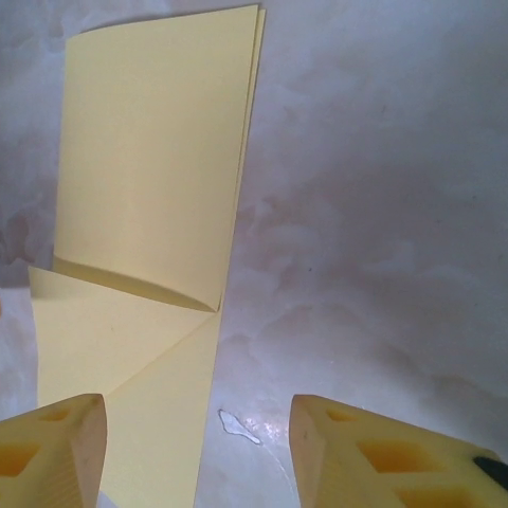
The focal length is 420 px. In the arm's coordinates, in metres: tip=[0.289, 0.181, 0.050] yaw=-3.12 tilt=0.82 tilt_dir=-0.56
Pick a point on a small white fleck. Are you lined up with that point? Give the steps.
Small white fleck: at (238, 427)
Spot straight below the gripper: (288, 373)
Offset right in the image ~ -0.018 m
Offset up in the image ~ -0.022 m
Image right, in the arm's axes = (cos(yaw), sin(yaw)) = (cos(-3.12), sin(-3.12)) = (-1.000, -0.022)
Image up, in the arm's axes = (-sin(yaw), cos(yaw)) = (0.022, -1.000)
Move = offset right * image right + offset up * image up = -0.018 * (-1.000, -0.022) + (-0.022) * (0.022, -1.000) = (0.018, 0.022) m
Goal = tip + move = (0.289, 0.181) + (0.018, 0.022) = (0.307, 0.203) m
Distance to move = sqrt(0.018**2 + 0.022**2) = 0.028 m
Lined up (within 0.02 m)? 0.028 >= 0.02, so no
